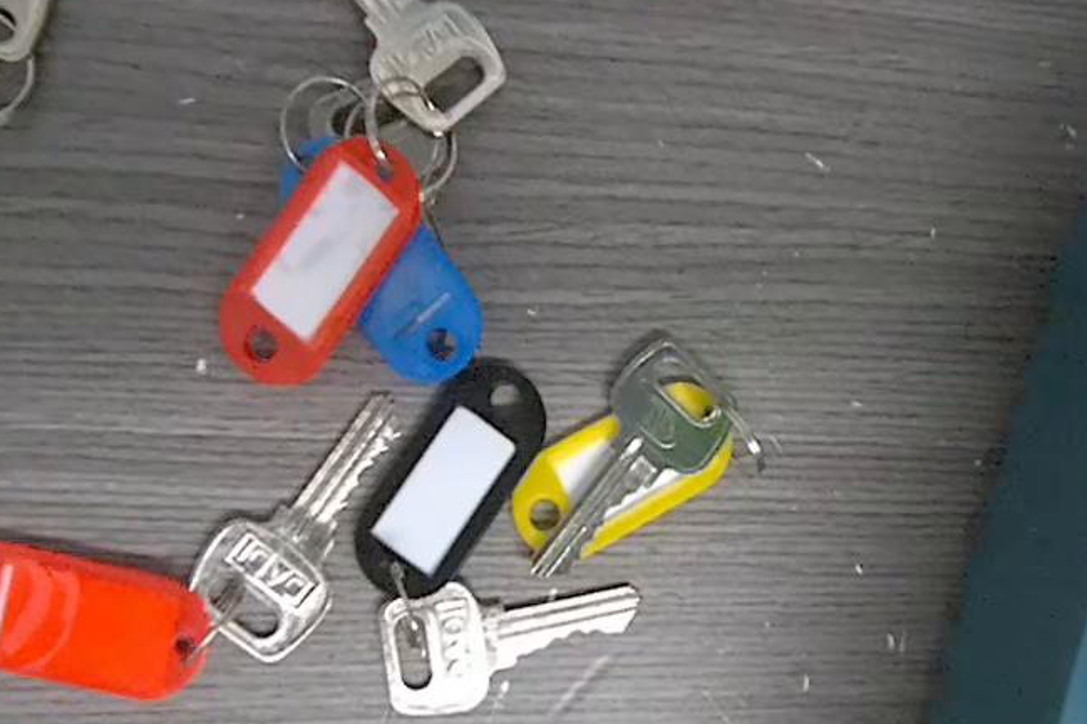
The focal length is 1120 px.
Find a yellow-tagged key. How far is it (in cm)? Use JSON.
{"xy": [545, 495], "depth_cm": 22.9}
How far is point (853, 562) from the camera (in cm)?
24.6
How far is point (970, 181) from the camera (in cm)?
24.9
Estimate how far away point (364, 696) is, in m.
0.224
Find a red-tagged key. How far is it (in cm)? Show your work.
Pixel: (354, 217)
Opposite edges: (246, 370), (394, 151)
Apparent size = √((394 − 246)² + (370 − 151)²) = 264 px
Real size ≈ 4.9 cm
Depth = focal length × real size ÷ apparent size = 1120 × 4.9 ÷ 264 = 20.8 cm
